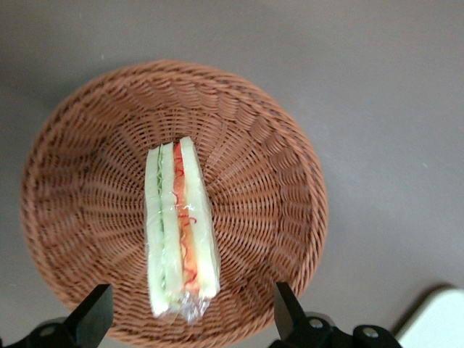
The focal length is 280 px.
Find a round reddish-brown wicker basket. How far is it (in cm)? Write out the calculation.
Pixel: (95, 145)
Edge pixels: (20, 204), (326, 204)
Size in the image = 326 - 20 = 306 px
True size ≈ 28.7 cm
Depth = focal length * true size / size in the image = 280 * 28.7 / 306 = 26.3 cm
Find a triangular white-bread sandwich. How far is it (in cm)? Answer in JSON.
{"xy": [180, 228], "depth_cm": 22.5}
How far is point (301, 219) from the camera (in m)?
0.284
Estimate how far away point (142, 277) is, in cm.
32.5
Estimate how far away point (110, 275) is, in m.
0.321
